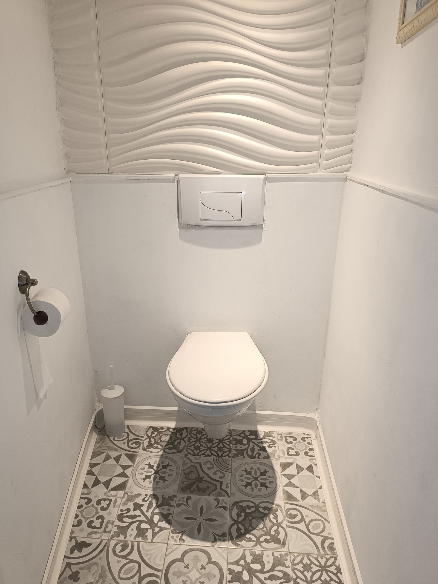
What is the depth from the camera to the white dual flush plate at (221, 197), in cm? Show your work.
Edges: (177, 200), (264, 200)
Real size across the view ≈ 33.3 cm
Size in the image = 264 - 177 = 87 px
Focal length ≈ 400 px
Distance from the camera = focal length * real size / size in the image = 400 * 33.3 / 87 = 153.1 cm
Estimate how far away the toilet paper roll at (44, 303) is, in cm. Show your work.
Edges: (61, 291), (29, 333)
Real size across the view ≈ 14.5 cm
Size in the image = sqrt((61 - 29)^2 + (333 - 291)^2) = 53 px
Distance from the camera = focal length * real size / size in the image = 400 * 14.5 / 53 = 109.4 cm
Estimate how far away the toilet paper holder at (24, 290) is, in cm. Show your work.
Edges: (23, 270), (40, 325)
Real size across the view ≈ 15.5 cm
Size in the image = sqrt((40 - 23)^2 + (325 - 270)^2) = 58 px
Distance from the camera = focal length * real size / size in the image = 400 * 15.5 / 58 = 106.9 cm
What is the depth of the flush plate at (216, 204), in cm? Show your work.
Edges: (177, 200), (264, 200)
Real size across the view ≈ 33.5 cm
Size in the image = 264 - 177 = 87 px
Distance from the camera = focal length * real size / size in the image = 400 * 33.5 / 87 = 154.0 cm
